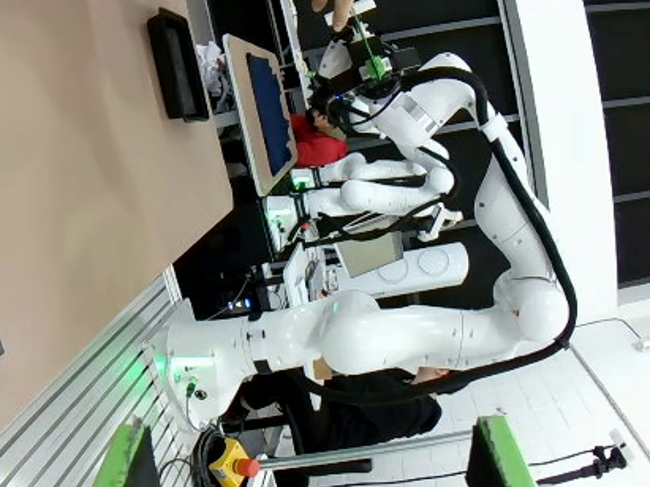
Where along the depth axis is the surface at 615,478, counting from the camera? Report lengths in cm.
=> 293.0cm.
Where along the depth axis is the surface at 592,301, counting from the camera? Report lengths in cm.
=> 481.5cm.
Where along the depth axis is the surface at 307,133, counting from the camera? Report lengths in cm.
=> 357.5cm.
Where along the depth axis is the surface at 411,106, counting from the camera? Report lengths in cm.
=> 95.4cm.
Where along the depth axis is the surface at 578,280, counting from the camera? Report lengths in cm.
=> 477.8cm.
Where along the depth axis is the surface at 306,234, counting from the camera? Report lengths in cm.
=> 251.2cm.
